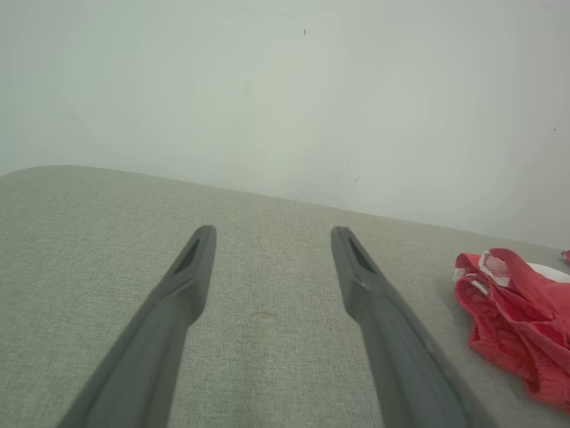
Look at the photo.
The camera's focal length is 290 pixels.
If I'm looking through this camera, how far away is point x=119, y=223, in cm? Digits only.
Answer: 29.3
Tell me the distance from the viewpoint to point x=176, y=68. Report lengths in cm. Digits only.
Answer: 49.0
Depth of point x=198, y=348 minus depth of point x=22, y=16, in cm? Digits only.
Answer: -22.5
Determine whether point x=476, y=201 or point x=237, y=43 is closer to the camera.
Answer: point x=237, y=43
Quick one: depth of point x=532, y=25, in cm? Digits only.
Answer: 52.4
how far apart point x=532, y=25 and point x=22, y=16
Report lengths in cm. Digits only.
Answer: 89.7
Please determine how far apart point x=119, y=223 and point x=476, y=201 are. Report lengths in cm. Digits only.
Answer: 71.9
